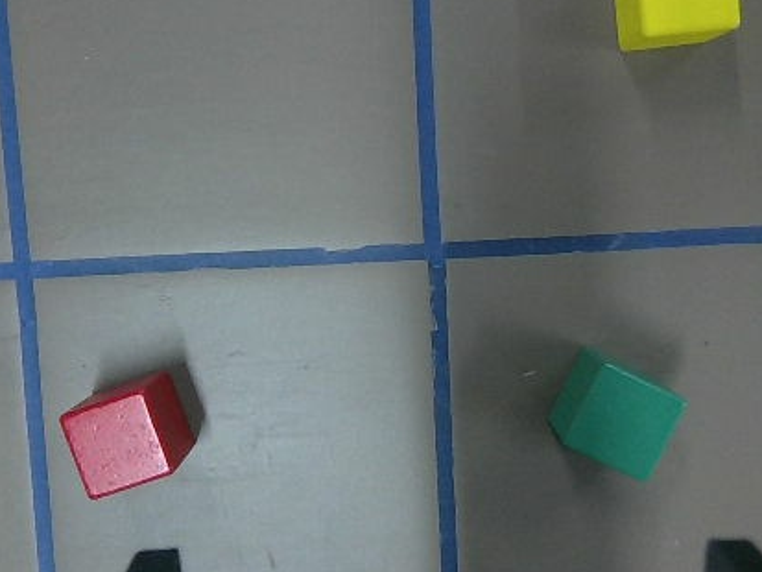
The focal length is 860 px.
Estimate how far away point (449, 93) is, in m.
0.470
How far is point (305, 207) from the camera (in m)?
0.481
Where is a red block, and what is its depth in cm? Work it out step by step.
Location: (130, 436)
Edges: (74, 456), (185, 414)
Size in pixels = √((185 − 74)² + (456 − 414)²) = 119 px
Actual size ≈ 6.4 cm
Distance from the camera = focal length × actual size / size in pixels = 860 × 6.4 / 119 = 46.3 cm
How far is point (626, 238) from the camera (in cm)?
47.8
